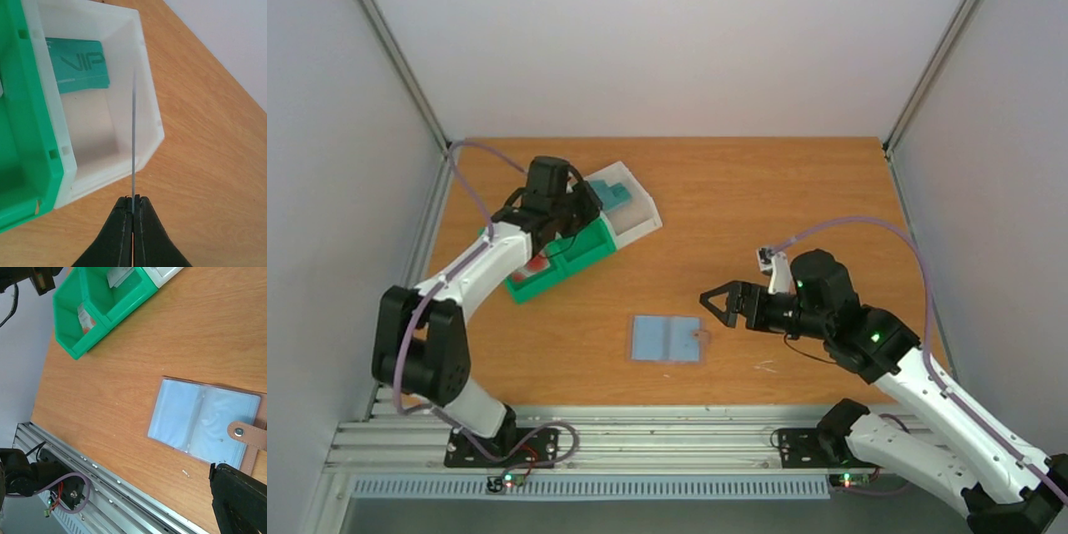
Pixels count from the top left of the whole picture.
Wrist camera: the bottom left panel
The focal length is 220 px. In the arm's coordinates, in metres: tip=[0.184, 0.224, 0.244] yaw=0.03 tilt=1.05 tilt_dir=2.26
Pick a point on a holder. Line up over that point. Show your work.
Holder: at (203, 419)
Going straight down, the gripper lands at: (261, 469)
Error right in the image ≈ -0.055 m
Error up in the image ≈ 0.063 m
Image right, in the arm's axes = (cos(yaw), sin(yaw)) = (cos(0.03), sin(0.03)) = (1.000, 0.030)
Image up, in the arm's axes = (-sin(yaw), cos(yaw)) = (-0.030, 1.000)
Move = error right × image right + error up × image up = -0.055 × (1.000, 0.030) + 0.063 × (-0.030, 1.000) = (-0.057, 0.061) m
Goal = tip + move = (0.184, 0.224) + (-0.057, 0.061) = (0.127, 0.285) m
Length of the move = √((-0.057)² + 0.061²) = 0.083 m
Lined up before the move (within 0.02 m)? 0.083 ≥ 0.02, so no
